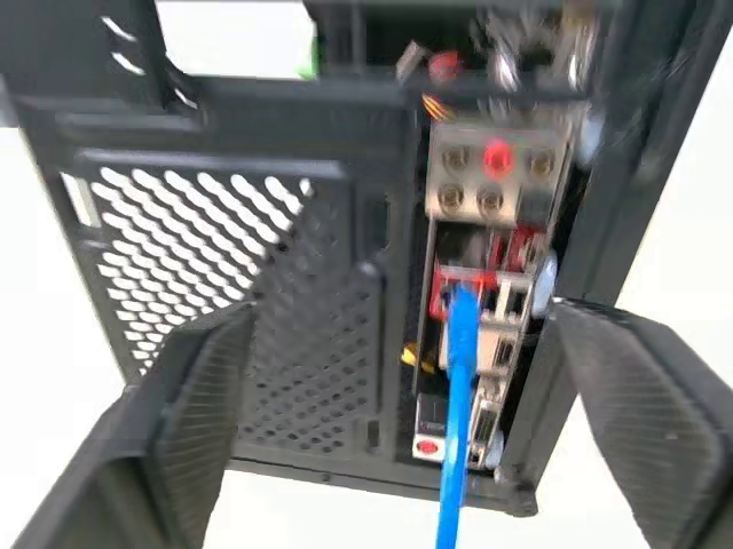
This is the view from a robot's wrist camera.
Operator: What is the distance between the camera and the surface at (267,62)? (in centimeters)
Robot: approximately 12.2 centimeters
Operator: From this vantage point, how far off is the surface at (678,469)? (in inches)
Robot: approximately 2.5 inches
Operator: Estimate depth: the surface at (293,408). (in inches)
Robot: approximately 7.8 inches
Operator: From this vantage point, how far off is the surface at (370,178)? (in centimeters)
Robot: approximately 13.4 centimeters
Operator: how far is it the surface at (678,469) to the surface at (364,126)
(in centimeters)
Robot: approximately 10.3 centimeters
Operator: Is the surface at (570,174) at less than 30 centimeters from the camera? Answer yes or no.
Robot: yes
